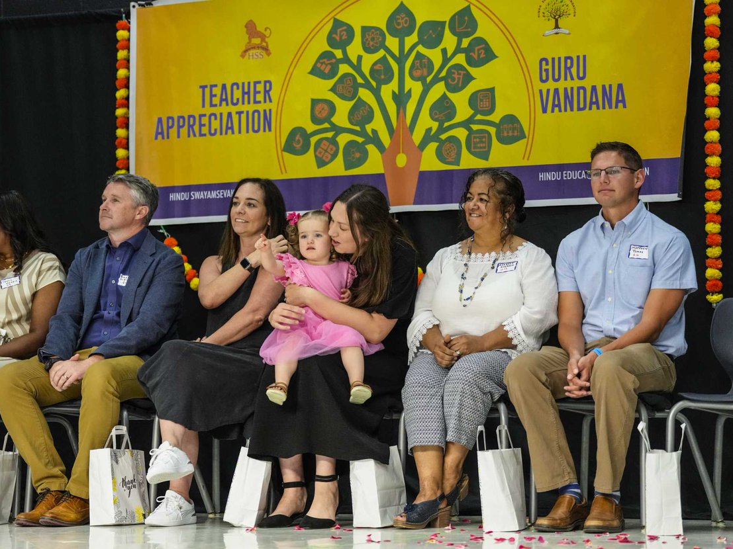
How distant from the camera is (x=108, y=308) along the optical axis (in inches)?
320

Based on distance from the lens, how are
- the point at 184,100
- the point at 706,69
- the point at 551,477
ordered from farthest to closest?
the point at 184,100 → the point at 706,69 → the point at 551,477

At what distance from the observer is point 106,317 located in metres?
8.09

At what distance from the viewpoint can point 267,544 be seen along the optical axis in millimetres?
5915

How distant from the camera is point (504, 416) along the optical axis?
673cm

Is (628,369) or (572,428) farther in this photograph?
(572,428)

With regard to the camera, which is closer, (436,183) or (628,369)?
(628,369)

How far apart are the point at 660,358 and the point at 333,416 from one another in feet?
3.60

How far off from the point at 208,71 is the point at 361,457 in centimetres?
303

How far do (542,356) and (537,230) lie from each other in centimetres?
166

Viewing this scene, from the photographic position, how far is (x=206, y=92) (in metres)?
9.25

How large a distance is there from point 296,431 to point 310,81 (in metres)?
2.45

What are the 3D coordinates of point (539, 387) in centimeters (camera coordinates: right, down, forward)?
(55, 36, 656)

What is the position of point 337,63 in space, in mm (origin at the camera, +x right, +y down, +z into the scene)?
(-125, -908, 8821)

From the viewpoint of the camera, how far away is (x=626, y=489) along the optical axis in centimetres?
805

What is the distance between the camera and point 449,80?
27.9ft

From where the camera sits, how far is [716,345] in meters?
7.29

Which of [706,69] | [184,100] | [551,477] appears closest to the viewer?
[551,477]

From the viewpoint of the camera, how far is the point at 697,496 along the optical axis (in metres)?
7.88

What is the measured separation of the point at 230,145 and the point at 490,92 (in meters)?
1.37

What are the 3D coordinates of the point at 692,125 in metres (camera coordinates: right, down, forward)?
(1.27, -0.58, 7.98)

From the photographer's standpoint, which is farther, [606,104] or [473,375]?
[606,104]

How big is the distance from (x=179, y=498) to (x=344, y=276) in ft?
3.34
